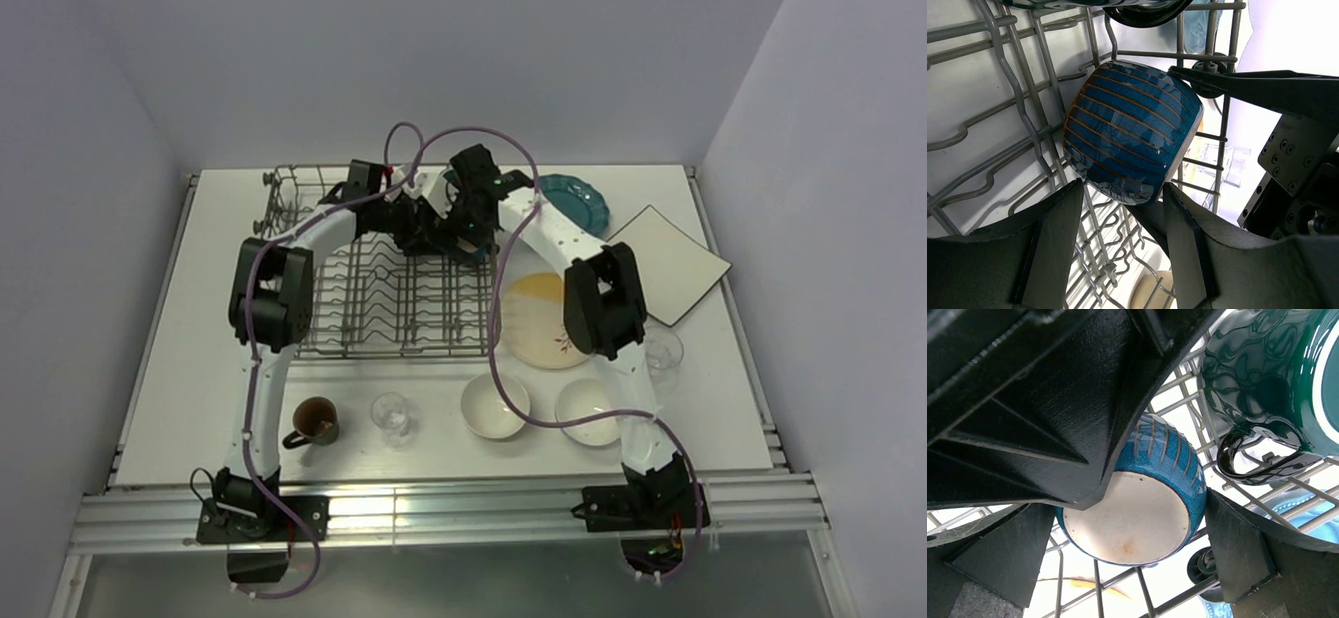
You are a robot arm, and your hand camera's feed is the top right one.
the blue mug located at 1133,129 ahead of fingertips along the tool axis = 0.01 meters.
